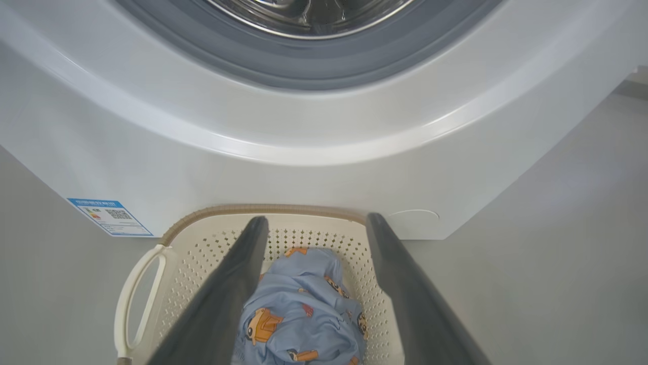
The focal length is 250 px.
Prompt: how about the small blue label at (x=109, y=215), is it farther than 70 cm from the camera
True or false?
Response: false

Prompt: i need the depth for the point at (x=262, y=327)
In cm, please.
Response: 27.1 cm

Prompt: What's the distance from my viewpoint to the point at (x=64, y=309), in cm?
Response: 32.8 cm

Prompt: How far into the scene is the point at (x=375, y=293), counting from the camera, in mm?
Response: 325 mm

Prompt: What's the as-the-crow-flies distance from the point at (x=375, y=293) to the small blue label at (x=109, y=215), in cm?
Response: 36.7 cm

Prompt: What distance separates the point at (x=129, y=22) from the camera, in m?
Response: 0.162 m

